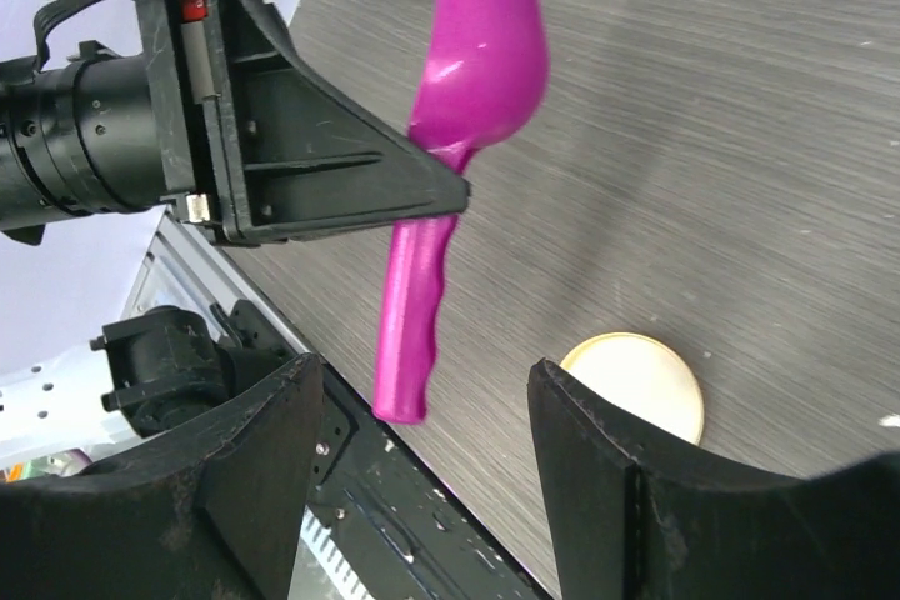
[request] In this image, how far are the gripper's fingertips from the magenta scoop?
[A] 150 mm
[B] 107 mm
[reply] B
